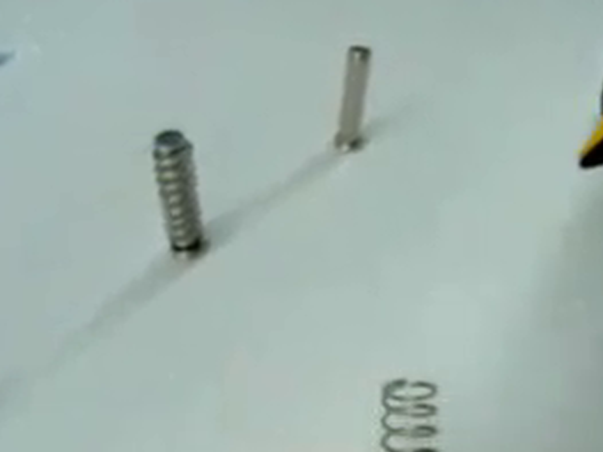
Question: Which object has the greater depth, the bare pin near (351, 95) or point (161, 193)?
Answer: bare pin near (351, 95)

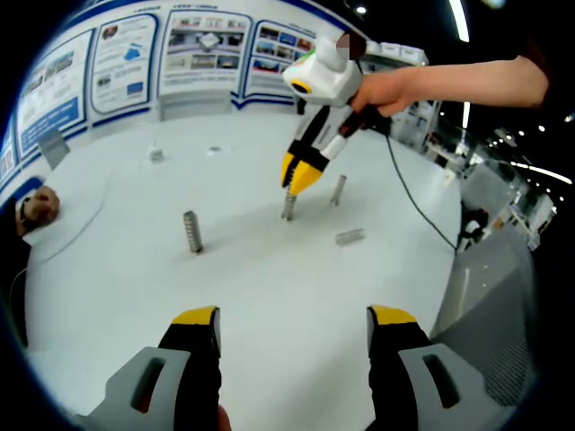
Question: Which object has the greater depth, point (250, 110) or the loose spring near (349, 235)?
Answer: point (250, 110)

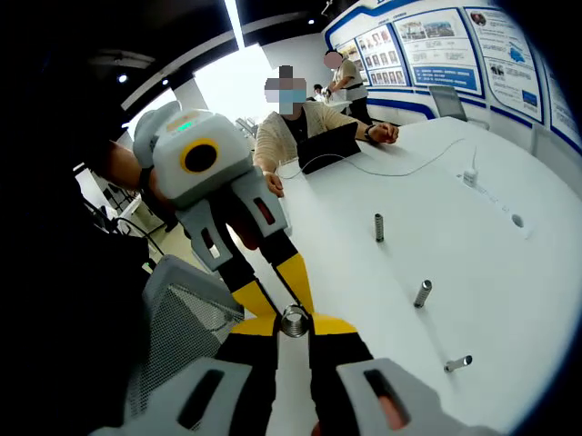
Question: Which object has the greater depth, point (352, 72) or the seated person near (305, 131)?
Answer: point (352, 72)

